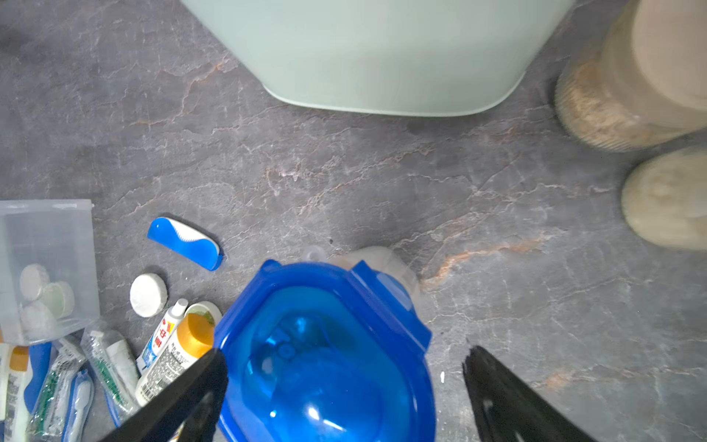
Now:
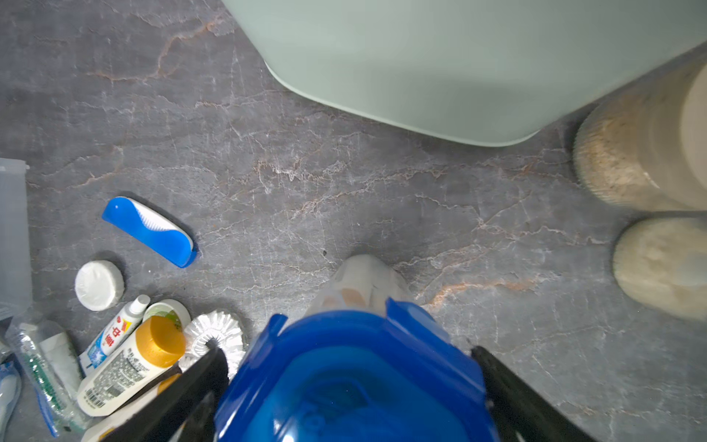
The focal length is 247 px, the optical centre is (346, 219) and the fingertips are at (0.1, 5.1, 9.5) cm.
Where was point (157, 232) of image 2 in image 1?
[190, 242]
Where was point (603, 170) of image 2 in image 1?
[585, 115]
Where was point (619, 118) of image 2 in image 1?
[591, 61]
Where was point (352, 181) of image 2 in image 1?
[348, 172]
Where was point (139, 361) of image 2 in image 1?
[181, 353]
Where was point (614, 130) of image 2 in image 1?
[589, 74]
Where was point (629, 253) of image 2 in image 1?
[634, 195]
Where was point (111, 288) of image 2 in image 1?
[157, 296]
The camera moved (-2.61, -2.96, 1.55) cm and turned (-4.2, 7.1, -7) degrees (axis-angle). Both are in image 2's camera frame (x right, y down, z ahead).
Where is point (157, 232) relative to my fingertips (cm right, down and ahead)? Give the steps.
Match in image 1: (190, 242)
Lens distortion: small
Corrected for the turn = (190, 242) rotated by (4.2, -7.1, 7) degrees = (143, 202)
Shift in y = 202 − 232 = -30 px
Pixels from centre = 202 − 219 = -17 px
Depth = (focal length × move down − pixels from centre × move ahead) / shift = (247 × (-2.96) − (-17) × 1.55) / (-30) = (-731.12 − (-26.35)) / (-30) = -704.77 / (-30) = 23.5 cm
Right of the camera ≈ -17.9 cm
Down from the camera ≈ 1.1 cm
Offset = (right, down, depth) − fingertips = (-17.9, 1.1, 23.5) − (0.1, 5.1, 9.5) = (-18.0, -4.0, 14.0) cm
Is that point where the fingertips would close? no
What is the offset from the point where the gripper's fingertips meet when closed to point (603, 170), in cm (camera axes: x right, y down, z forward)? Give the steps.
Match in image 1: (585, 115)
Lens distortion: small
Corrected for the turn = (585, 115) rotated by (4.2, -7.1, 7) degrees = (548, 132)
Shift in x = 548 − 603 = -55 px
Pixels from centre = 548 − 346 = 202 px
Depth = (focal length × move right − pixels from centre × move ahead) / shift = (247 × (-2.61) − 202 × 1.55) / (-55) = (-644.67 − 313.1) / (-55) = -957.77 / (-55) = 17.4 cm
Right of the camera ≈ 18.2 cm
Down from the camera ≈ -3.3 cm
Offset = (right, down, depth) − fingertips = (18.2, -3.3, 17.4) − (0.1, 5.1, 9.5) = (18.1, -8.4, 7.9) cm
Is that point where the fingertips would close? no
